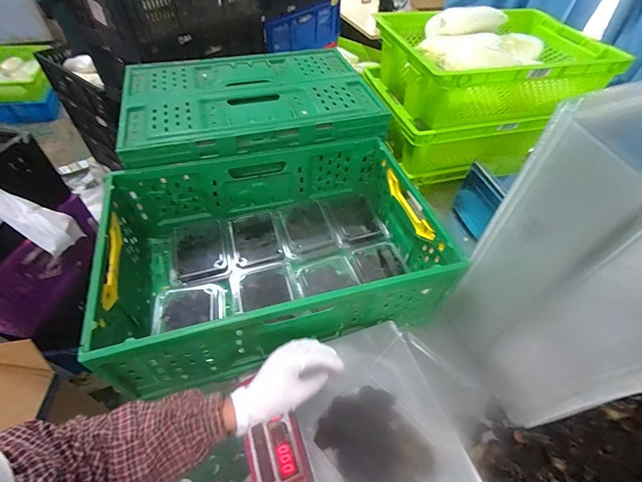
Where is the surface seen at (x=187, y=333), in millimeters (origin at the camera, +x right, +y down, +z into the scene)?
(-190, 131, 461)

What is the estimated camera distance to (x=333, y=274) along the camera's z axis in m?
0.752

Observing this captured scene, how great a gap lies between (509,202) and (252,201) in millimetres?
566

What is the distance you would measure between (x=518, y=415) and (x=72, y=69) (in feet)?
6.275

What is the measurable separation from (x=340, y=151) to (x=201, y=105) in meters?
0.343

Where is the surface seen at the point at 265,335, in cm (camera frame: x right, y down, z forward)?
(-9.6, 16.2, 55.9)

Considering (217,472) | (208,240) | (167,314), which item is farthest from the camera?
(217,472)

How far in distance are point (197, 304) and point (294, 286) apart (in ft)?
0.667

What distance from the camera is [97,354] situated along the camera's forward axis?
429 mm

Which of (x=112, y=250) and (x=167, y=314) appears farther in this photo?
(x=167, y=314)

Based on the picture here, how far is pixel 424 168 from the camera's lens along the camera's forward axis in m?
0.991

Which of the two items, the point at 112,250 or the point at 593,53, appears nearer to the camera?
the point at 112,250

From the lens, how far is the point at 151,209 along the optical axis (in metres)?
0.738

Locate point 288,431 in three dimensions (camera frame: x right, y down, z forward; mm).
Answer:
(-51, 299, 511)

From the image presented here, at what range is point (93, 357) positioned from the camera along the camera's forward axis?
0.428 metres

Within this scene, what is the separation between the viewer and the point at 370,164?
2.754ft

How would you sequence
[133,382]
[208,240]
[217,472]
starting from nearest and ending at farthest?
[133,382] < [208,240] < [217,472]

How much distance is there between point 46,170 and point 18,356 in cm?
52.9

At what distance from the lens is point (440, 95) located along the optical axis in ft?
2.678

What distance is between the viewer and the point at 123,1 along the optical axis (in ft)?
3.067

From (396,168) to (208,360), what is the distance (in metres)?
0.539

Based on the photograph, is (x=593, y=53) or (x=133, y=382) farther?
(x=593, y=53)

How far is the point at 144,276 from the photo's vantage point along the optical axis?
2.395 ft
